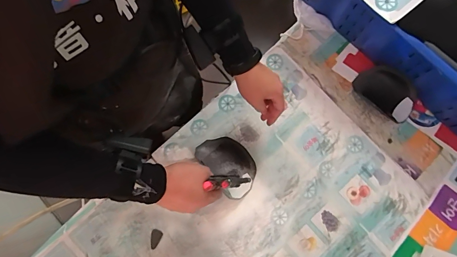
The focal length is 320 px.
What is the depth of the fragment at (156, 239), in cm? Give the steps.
Endpoints: (159, 230), (151, 249)
True span ≈ 4.4 cm
Span in the image = √((159 − 151)² + (249 − 230)²) = 21 px
Distance from the camera = focal length × true span / span in the image = 320 × 4.4 / 21 = 67.0 cm
